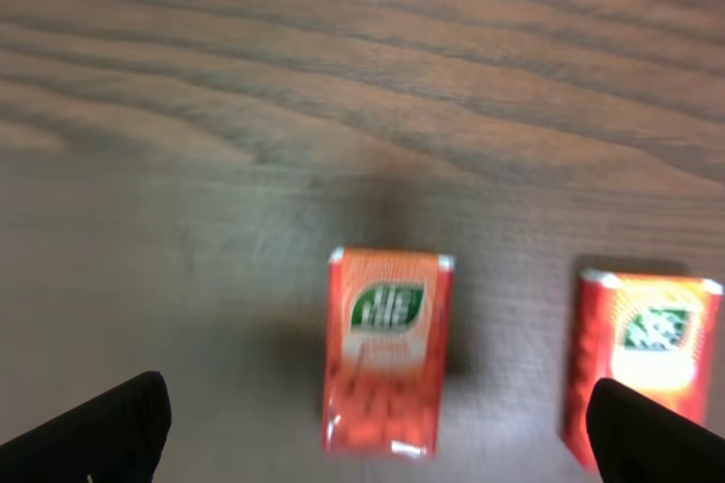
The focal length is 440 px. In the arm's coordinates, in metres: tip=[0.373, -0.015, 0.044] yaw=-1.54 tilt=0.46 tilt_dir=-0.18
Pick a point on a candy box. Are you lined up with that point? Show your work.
Candy box: at (388, 294)
Spot straight below the gripper: (365, 360)
Offset right in the image ≈ 0.006 m
Offset up in the image ≈ 0.020 m
Image right, in the arm's axes = (cos(yaw), sin(yaw)) = (cos(-1.54), sin(-1.54)) = (0.031, -1.000)
Image up, in the arm's axes = (-sin(yaw), cos(yaw)) = (1.000, 0.031)
Move = offset right × image right + offset up × image up = 0.006 × (0.031, -1.000) + 0.020 × (1.000, 0.031) = (0.020, -0.005) m
Target = tip + move = (0.373, -0.015) + (0.020, -0.005) = (0.393, -0.020) m
Length of the move = √(0.020² + (-0.005)²) = 0.021 m
Lined up (within 0.02 m)? 0.021 ≥ 0.02, so no
